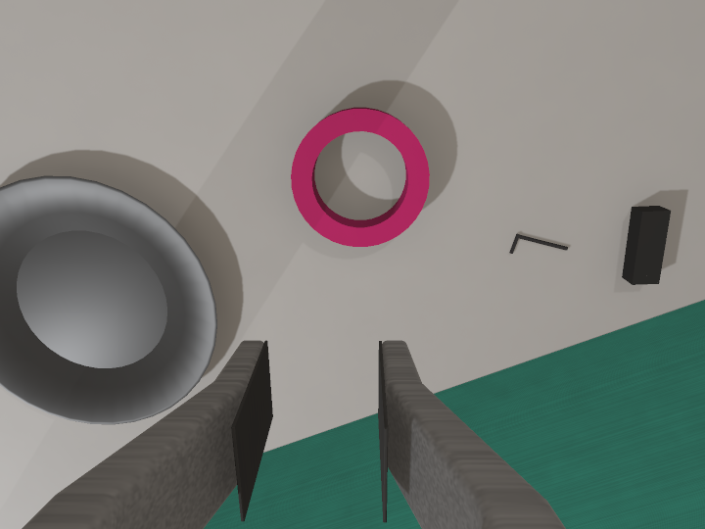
Q1. how much left or right till im lined up with the plate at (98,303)
No need to be exact.
A1. left: 23 centimeters

Q2. How much does the wrist need to advance for the fingertips to be even with the hex key? No need to be exact.
A2. 31 centimeters

Q3. Quick one: gripper-relative move to the spot at (307,51), all three components? No need to be exact.
A3. left: 3 centimeters, up: 10 centimeters, forward: 31 centimeters

